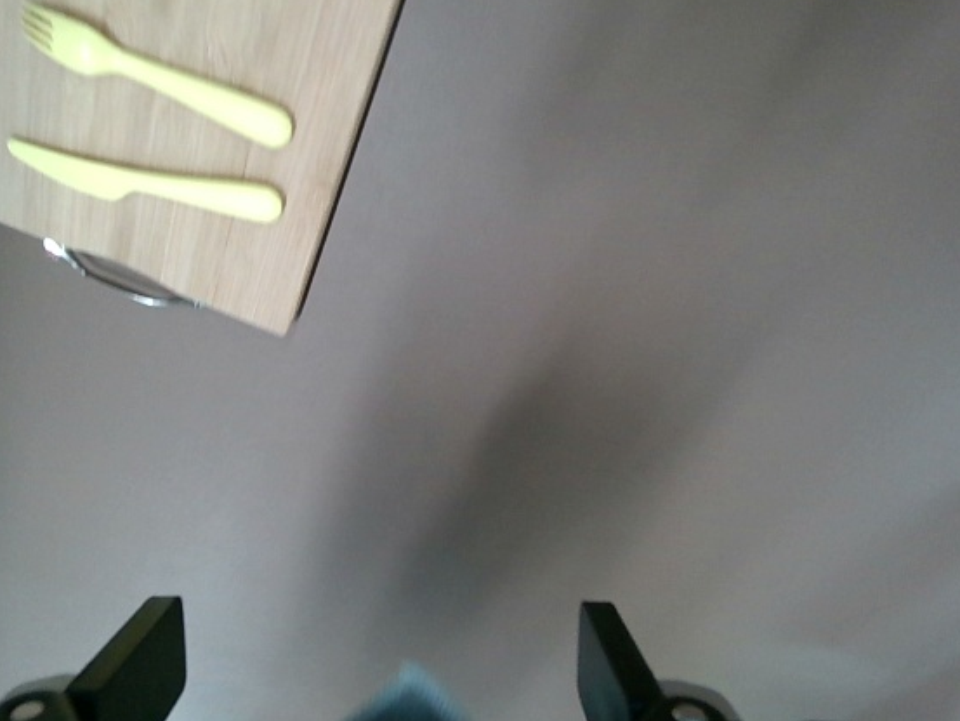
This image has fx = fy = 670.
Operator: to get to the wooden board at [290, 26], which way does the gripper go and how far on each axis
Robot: 2.4 inches left, 8.6 inches up and 8.6 inches forward to get there.
